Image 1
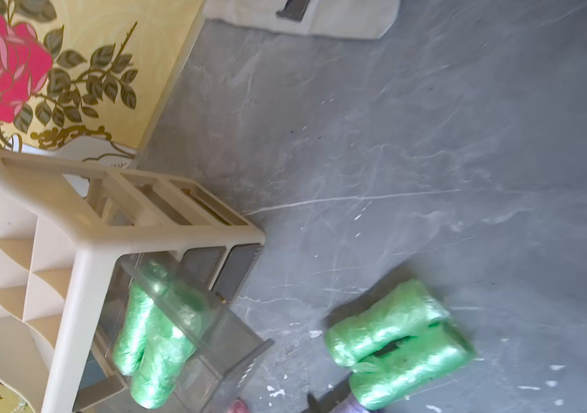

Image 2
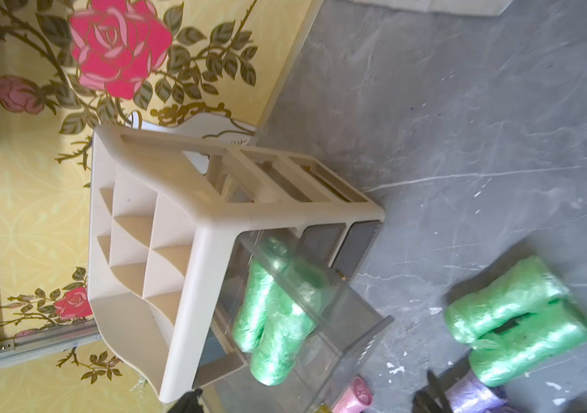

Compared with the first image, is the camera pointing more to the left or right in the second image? Left
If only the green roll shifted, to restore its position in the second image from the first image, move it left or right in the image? Right
